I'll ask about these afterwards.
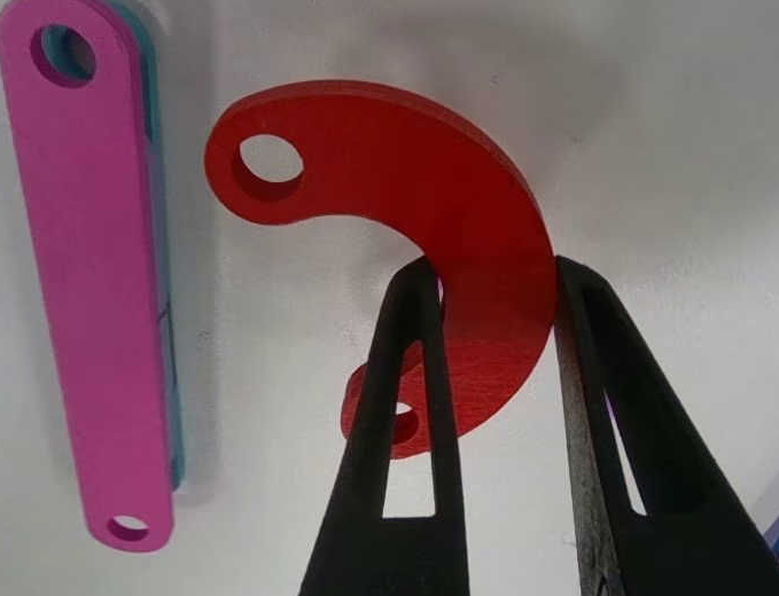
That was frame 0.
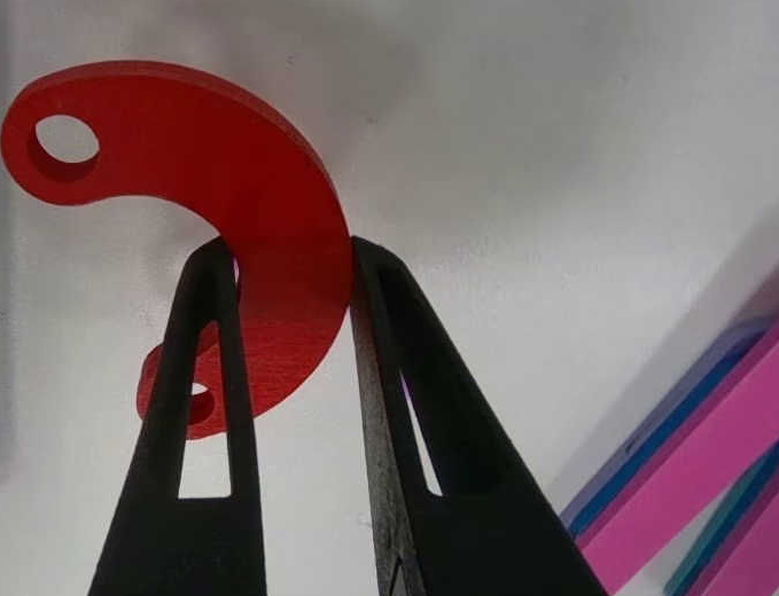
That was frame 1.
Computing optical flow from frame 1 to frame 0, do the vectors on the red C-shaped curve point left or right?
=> Right.
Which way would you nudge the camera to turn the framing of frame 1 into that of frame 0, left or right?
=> Left.
